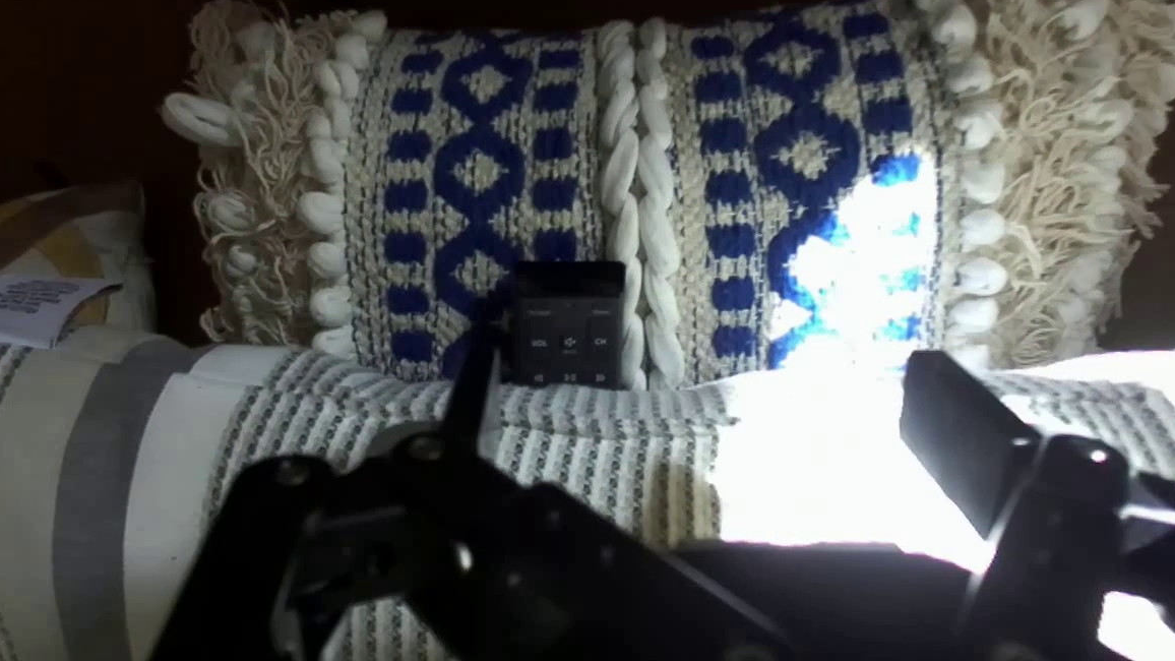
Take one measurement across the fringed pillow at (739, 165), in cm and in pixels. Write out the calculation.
Real size ~ 42.5 cm
Edge pixels: (198, 199), (1150, 140)
Apparent size = sqrt((1150 - 198)**2 + (199 - 140)**2) = 954 px
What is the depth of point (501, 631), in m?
0.100
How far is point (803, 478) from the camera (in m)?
0.212
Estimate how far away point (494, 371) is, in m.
0.146
